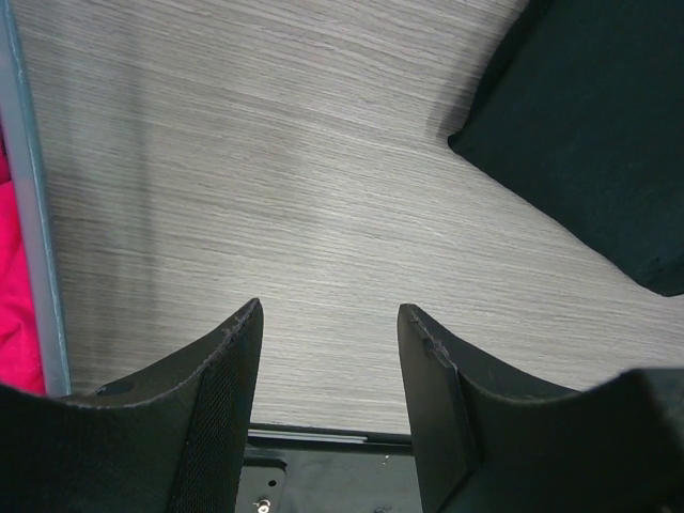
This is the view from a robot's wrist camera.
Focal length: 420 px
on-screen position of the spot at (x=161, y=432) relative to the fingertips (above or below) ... below
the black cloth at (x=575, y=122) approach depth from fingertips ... 182 millimeters
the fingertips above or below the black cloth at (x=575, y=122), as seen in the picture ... below
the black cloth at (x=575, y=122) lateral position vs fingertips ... right by 171 millimeters
